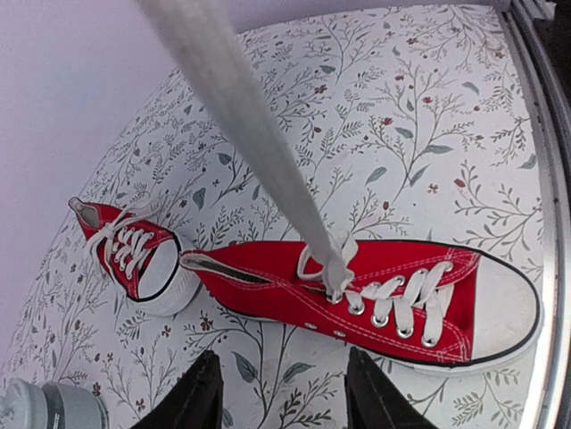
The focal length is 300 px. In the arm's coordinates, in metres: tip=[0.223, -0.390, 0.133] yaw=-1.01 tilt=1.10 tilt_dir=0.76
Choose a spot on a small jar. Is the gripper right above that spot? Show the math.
Small jar: pixel (54, 406)
Going straight down, the gripper lands at: (348, 380)
Offset right in the image ~ -0.259 m
Offset up in the image ~ -0.053 m
Image right, in the arm's axes = (cos(yaw), sin(yaw)) = (cos(-1.01), sin(-1.01)) = (0.532, -0.847)
Image up, in the arm's axes = (-sin(yaw), cos(yaw)) = (0.847, 0.532)
Move = offset right * image right + offset up * image up = -0.259 * (0.532, -0.847) + (-0.053) * (0.847, 0.532) = (-0.183, 0.191) m
Goal = tip + move = (0.223, -0.390) + (-0.183, 0.191) = (0.040, -0.199) m
Distance to move = sqrt((-0.183)**2 + 0.191**2) = 0.265 m
Lined up (within 0.02 m)? 0.265 >= 0.02, so no
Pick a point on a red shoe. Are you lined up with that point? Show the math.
Red shoe: pixel (137, 252)
Going straight down, the gripper lands at: (348, 380)
Offset right in the image ~ -0.192 m
Offset up in the image ~ 0.117 m
Image right, in the arm's axes = (cos(yaw), sin(yaw)) = (cos(-1.01), sin(-1.01)) = (0.532, -0.847)
Image up, in the arm's axes = (-sin(yaw), cos(yaw)) = (0.847, 0.532)
Move = offset right * image right + offset up * image up = -0.192 * (0.532, -0.847) + 0.117 * (0.847, 0.532) = (-0.003, 0.225) m
Goal = tip + move = (0.223, -0.390) + (-0.003, 0.225) = (0.220, -0.165) m
Distance to move = sqrt((-0.003)**2 + 0.225**2) = 0.225 m
Lined up (within 0.02 m)? 0.225 >= 0.02, so no
